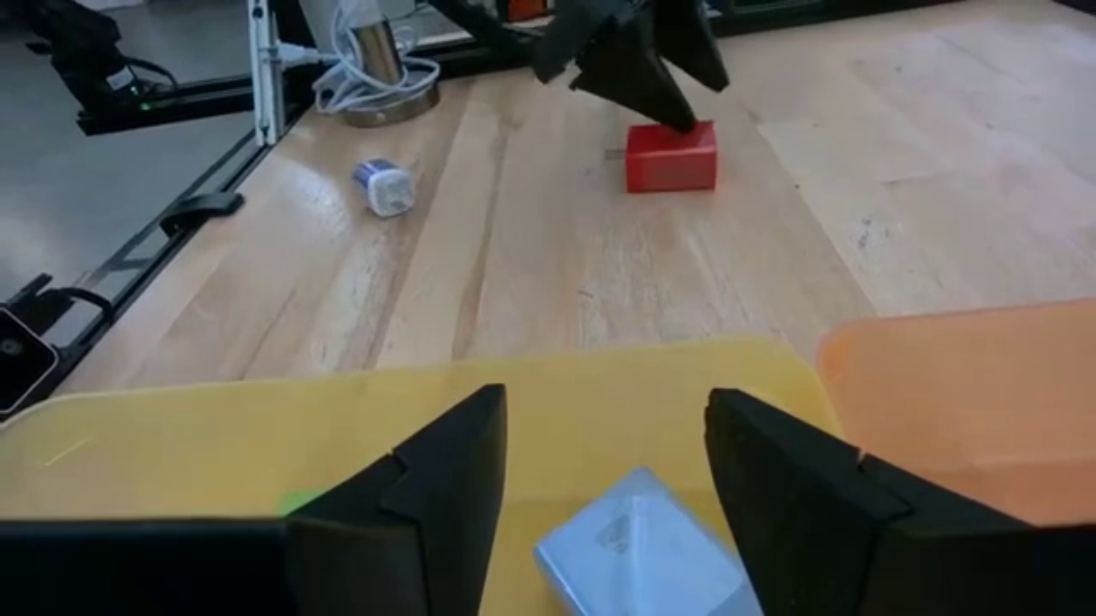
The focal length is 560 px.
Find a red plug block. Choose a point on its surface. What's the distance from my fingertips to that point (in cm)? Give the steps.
Where the fingertips would meet: pixel (606, 406), depth ≈ 10.9 cm
Red plug block: pixel (672, 159), depth ≈ 33.4 cm
Forward = object depth - fingertip depth = 33.4 - 10.9 = 22.5 cm
Right of the fingertips ≈ 6.2 cm
Down from the fingertips ≈ -11.0 cm
Straight-line distance = √(forward² + right² + down²) = √(22.5² + 6.2² + (-11.0)²) = 25.8 cm
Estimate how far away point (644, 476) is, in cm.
17.5
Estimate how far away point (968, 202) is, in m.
0.294
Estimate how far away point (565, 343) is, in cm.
26.2
